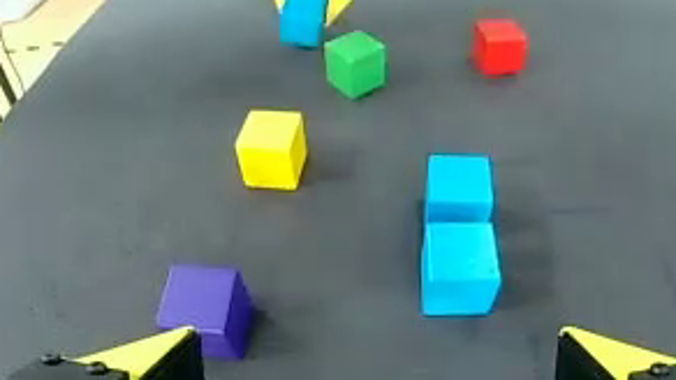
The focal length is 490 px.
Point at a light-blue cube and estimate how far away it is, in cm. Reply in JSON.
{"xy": [461, 262], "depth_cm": 19.7}
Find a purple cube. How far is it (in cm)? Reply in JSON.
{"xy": [204, 297], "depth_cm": 18.0}
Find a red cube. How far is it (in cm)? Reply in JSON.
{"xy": [498, 35], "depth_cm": 33.2}
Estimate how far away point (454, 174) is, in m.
0.234
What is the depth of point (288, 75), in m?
0.343
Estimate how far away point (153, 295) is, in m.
0.211
